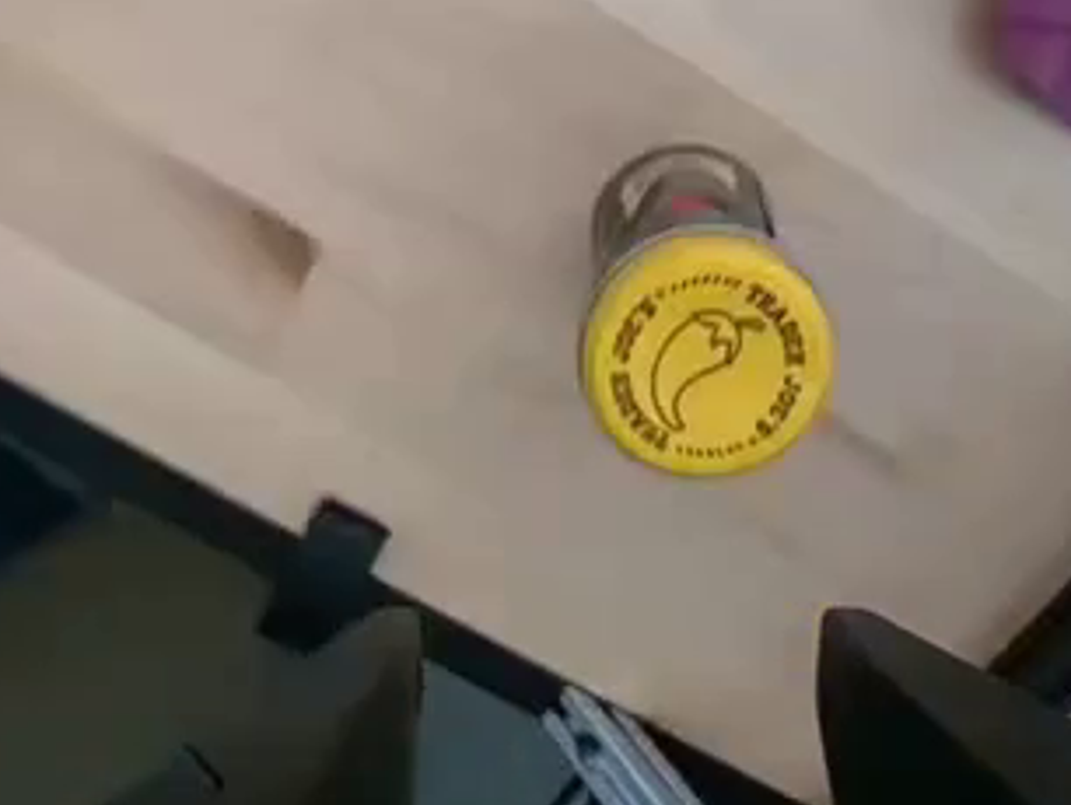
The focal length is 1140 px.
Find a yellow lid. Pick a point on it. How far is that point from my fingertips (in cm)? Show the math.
Where the fingertips would meet: at (624, 647), depth ~ 10.9 cm
Yellow lid: at (705, 355), depth ~ 22.0 cm
Ahead = object depth - fingertip depth = 22.0 - 10.9 = 11.1 cm
Right of the fingertips ~ 2.6 cm
Down from the fingertips ~ -3.7 cm
Total distance = sqrt(ahead**2 + right**2 + down**2) = sqrt(11.1**2 + 2.6**2 + (-3.7)**2) = 12.0 cm
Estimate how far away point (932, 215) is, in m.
0.310
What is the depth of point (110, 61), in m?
0.311
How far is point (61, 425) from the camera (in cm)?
36.1
